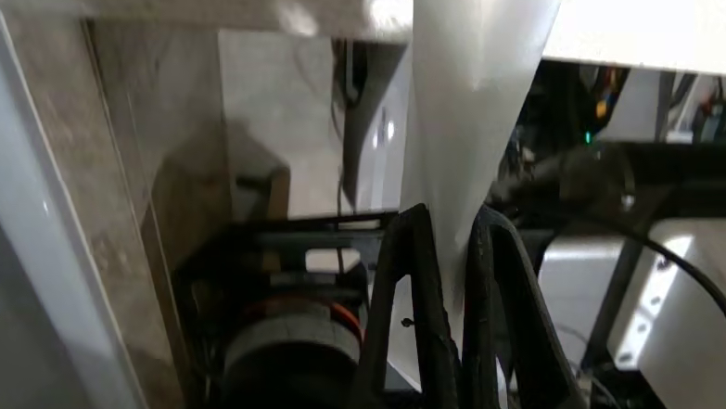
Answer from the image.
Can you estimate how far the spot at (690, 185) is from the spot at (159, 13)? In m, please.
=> 0.367 m
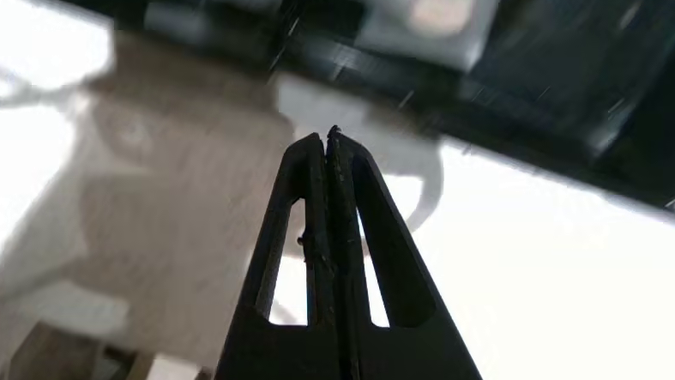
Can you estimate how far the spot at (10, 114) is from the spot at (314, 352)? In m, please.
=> 0.179 m
